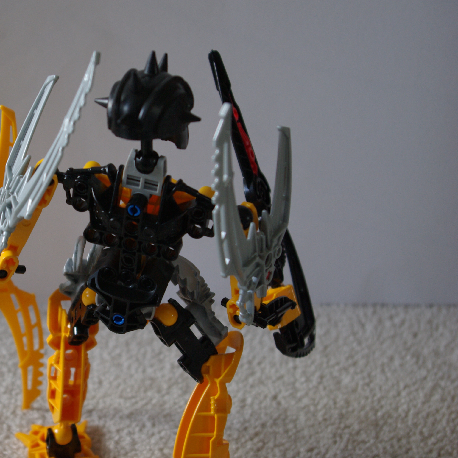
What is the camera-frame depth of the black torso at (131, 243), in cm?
46.3
